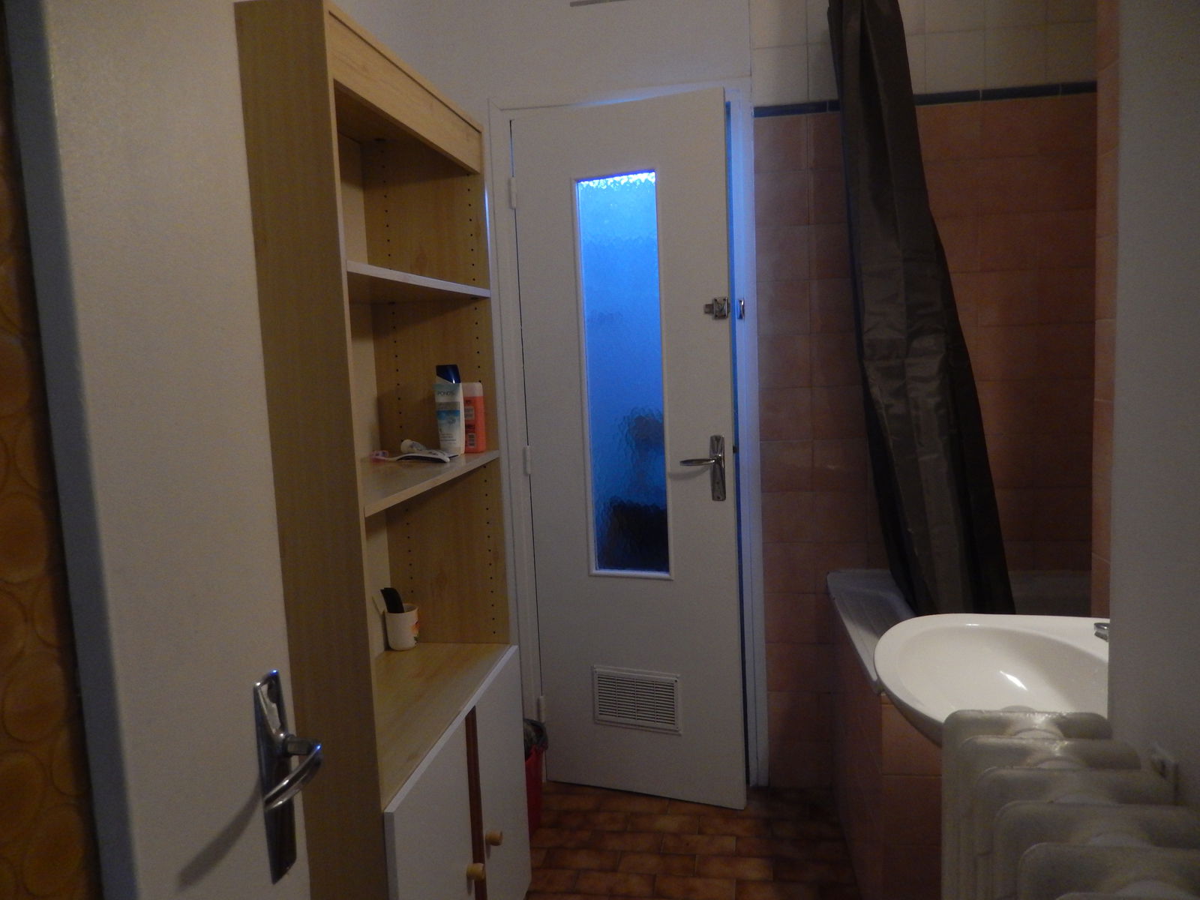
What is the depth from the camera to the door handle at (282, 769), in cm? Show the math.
Edge pixels: (271, 670), (287, 872)
Real size across the view ≈ 17.5 cm
Size in pixels = √((287 - 271)² + (872 - 670)²) = 203 px
Focal length ≈ 870 px
Distance = focal length × real size / size in pixels = 870 × 17.5 / 203 = 75.0 cm
